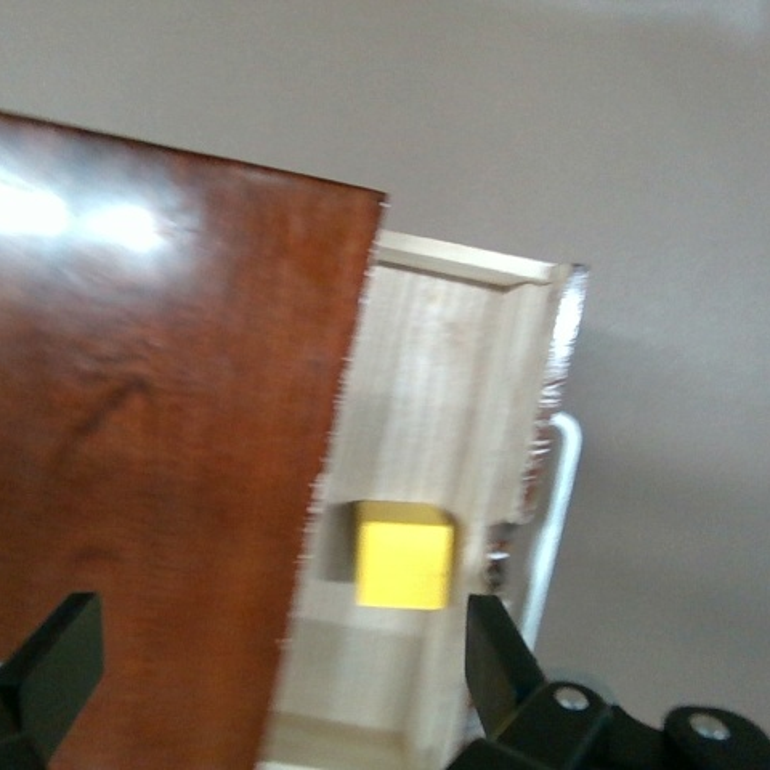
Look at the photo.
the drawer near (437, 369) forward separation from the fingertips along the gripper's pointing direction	233 mm.
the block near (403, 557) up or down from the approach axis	Down.
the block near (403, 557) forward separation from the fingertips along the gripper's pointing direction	184 mm.
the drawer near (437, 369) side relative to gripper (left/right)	Right.
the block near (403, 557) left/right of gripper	Right.
